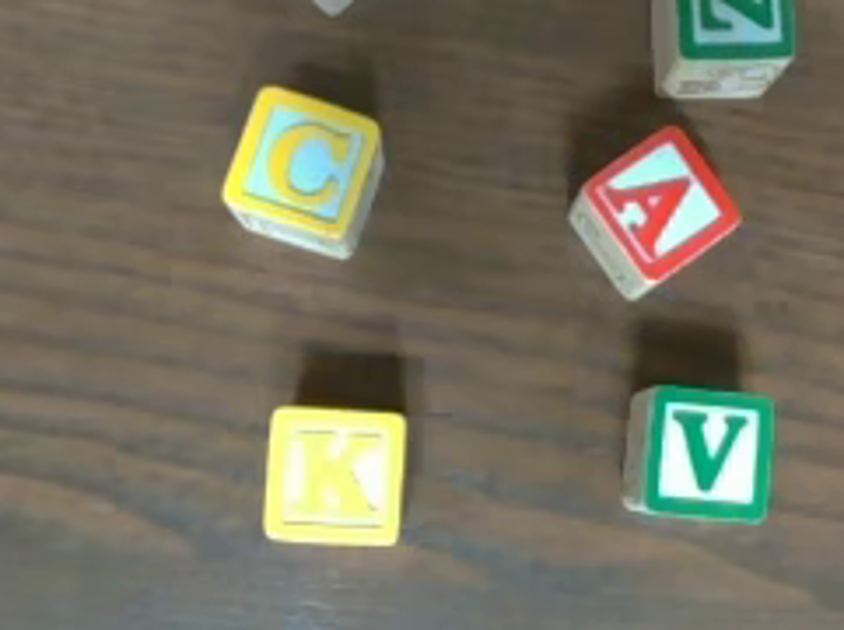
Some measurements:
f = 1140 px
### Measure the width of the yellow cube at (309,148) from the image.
3.2 centimeters

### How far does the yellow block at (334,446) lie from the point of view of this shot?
25.8 centimeters

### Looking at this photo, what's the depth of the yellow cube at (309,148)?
26.4 centimeters

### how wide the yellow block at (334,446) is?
3.0 centimeters

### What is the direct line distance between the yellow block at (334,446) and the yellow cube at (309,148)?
6.9 centimeters

